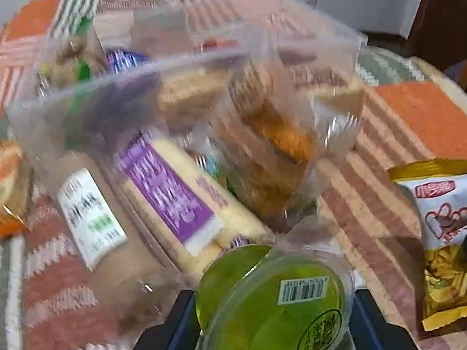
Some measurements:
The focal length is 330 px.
(1) Let me know whether the purple label at (184, 212) exceeds 0.04 m in width. Yes or no?
Solution: No
(2) Ranking the orange-trimmed rice cracker packet at (456, 195) and the purple label at (184, 212) by distance from the camera, which comes out farther?
Solution: The purple label
(3) how far the purple label at (184, 212) from the orange-trimmed rice cracker packet at (456, 195)
Solution: Around 0.133 m
